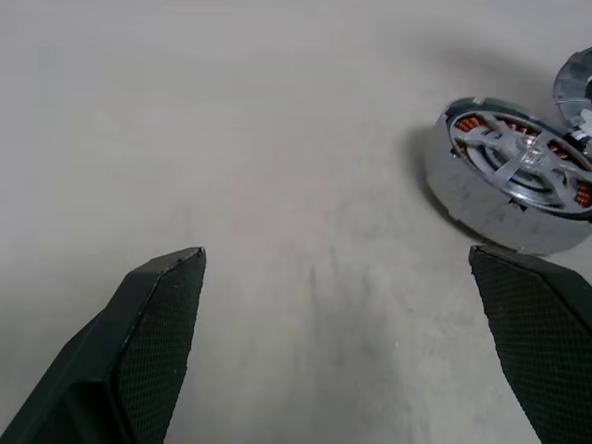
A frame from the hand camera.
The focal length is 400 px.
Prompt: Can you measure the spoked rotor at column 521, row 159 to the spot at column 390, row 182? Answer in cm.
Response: I get 6.5 cm.

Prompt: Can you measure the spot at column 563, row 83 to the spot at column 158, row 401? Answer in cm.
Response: I get 28.0 cm.

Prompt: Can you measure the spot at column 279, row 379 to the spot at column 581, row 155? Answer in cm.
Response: I get 20.5 cm.

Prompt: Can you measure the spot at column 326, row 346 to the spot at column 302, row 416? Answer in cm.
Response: I get 2.7 cm.

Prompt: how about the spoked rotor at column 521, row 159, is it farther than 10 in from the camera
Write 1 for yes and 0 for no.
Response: 0

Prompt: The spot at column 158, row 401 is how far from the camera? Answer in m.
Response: Somewhere near 0.071 m.

